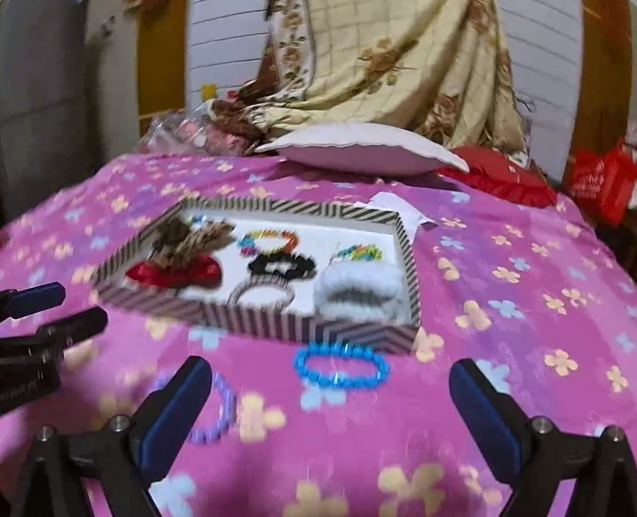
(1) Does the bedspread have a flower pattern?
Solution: Yes, it has flowers on it.
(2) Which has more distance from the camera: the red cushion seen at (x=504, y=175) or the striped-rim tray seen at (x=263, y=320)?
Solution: red cushion
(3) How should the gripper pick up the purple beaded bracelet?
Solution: Pinch the beads gently, without stretching it.
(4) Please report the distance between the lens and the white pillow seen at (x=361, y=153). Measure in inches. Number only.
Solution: 22.7
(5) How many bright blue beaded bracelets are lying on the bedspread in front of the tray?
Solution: There is one bright blue beaded bracelet.
